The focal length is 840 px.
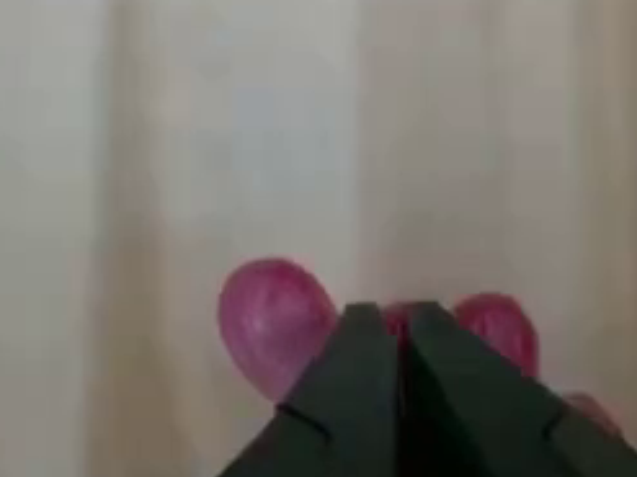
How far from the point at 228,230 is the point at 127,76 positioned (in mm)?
32

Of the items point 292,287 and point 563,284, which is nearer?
point 292,287

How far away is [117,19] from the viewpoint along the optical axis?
146 mm

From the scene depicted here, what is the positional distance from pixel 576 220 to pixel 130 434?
0.092 meters

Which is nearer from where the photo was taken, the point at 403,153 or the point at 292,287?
the point at 292,287

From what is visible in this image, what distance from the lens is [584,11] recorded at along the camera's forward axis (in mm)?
165

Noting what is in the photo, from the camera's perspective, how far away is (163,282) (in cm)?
14.6

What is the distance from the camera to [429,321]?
3.91 inches

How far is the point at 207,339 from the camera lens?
14.7 centimetres

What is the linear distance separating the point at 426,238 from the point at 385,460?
0.302ft

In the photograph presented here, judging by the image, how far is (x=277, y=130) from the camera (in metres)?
0.151

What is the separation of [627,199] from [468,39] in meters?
0.045

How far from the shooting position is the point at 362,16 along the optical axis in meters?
0.155

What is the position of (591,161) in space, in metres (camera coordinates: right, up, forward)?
(0.054, 0.015, 0.164)

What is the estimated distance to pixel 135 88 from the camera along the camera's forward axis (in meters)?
0.146

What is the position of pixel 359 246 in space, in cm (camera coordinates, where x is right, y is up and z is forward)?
(0.7, -0.1, 15.3)

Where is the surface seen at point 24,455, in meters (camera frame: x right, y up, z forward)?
(-0.049, -0.036, 0.140)

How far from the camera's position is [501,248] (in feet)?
0.522

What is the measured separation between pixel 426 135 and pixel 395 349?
0.074 meters

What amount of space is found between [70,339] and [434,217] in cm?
6.8
